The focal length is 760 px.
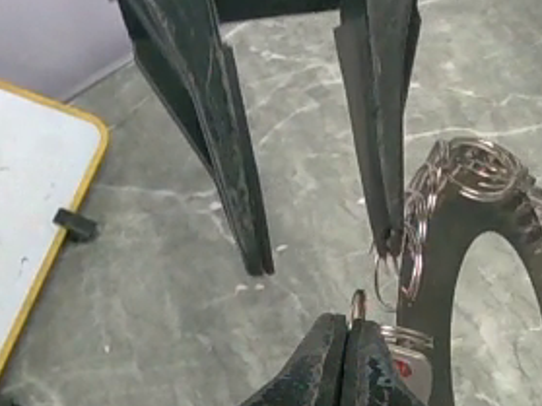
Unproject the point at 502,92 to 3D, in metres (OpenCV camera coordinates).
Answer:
(0.161, -0.078, 0.520)

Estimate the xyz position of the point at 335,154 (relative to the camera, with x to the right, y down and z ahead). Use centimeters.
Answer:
(4.8, -3.6, 56.6)

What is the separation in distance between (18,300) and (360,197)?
274 mm

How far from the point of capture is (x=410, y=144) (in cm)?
53.6

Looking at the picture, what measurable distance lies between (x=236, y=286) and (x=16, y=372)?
0.196 m

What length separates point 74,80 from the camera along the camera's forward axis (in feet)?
2.625

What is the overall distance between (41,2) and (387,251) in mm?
633

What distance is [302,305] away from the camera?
20.40 inches

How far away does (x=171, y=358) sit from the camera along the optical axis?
0.550m

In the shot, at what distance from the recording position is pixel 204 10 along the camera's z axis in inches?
6.02

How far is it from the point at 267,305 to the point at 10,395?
0.223 m

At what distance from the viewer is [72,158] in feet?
2.117

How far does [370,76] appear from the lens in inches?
6.16

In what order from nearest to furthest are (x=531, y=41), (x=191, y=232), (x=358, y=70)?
(x=358, y=70) < (x=531, y=41) < (x=191, y=232)

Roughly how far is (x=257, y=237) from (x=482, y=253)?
13.27 inches

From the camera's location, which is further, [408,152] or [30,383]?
[30,383]

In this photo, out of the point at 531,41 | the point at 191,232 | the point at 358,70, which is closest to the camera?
the point at 358,70

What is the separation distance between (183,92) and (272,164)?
40.0cm

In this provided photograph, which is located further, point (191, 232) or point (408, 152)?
point (191, 232)

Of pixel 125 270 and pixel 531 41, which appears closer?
pixel 531 41

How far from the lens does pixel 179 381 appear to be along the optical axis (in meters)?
0.538

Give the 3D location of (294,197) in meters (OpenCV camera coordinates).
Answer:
(0.018, -0.004, 0.565)

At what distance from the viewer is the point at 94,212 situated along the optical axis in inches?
25.89
